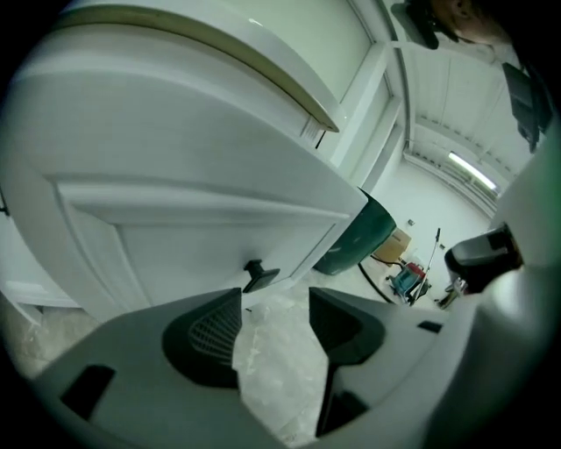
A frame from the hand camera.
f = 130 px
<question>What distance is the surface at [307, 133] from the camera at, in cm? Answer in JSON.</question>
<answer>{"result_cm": 26.0}</answer>
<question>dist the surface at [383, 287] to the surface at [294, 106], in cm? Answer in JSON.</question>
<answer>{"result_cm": 186.0}</answer>
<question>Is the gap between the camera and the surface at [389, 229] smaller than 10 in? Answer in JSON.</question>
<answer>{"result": false}</answer>
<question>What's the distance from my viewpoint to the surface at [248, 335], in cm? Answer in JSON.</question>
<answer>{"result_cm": 44.1}</answer>
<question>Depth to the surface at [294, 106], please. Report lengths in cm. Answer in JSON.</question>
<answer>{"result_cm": 20.6}</answer>
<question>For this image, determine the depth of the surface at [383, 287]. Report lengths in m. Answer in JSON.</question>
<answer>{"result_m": 1.234}</answer>
